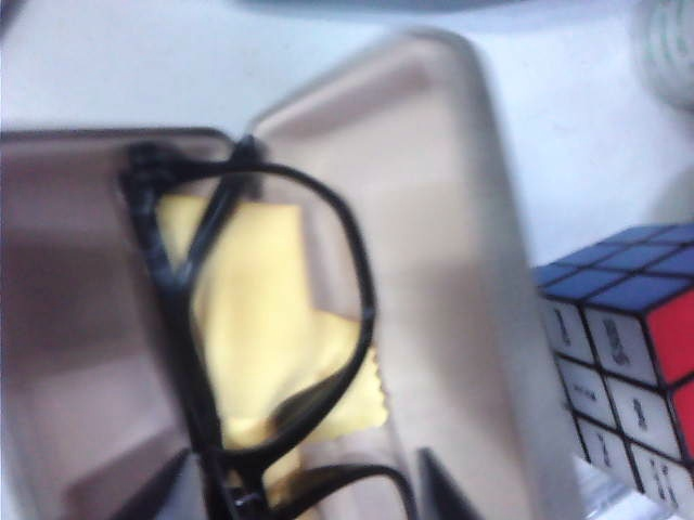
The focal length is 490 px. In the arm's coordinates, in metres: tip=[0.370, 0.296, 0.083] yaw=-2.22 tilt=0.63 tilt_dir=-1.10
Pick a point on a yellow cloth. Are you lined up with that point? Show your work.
Yellow cloth: pixel (271, 346)
Going straight down, the gripper lands at: (286, 412)
Error right in the image: about -0.003 m
Error up in the image: about 0.016 m
Image right, in the arm's axes = (cos(yaw), sin(yaw)) = (cos(-2.22), sin(-2.22)) = (-0.605, -0.797)
Image up, in the arm's axes = (-sin(yaw), cos(yaw)) = (0.797, -0.605)
Move = error right * image right + error up * image up = -0.003 * (-0.605, -0.797) + 0.016 * (0.797, -0.605) = (0.015, -0.007) m
Target = tip + move = (0.370, 0.296) + (0.015, -0.007) = (0.385, 0.289) m
Distance to move = sqrt(0.015^2 + (-0.007)^2) = 0.017 m
Lined up (within 0.02 m)? 0.017 < 0.02, so yes
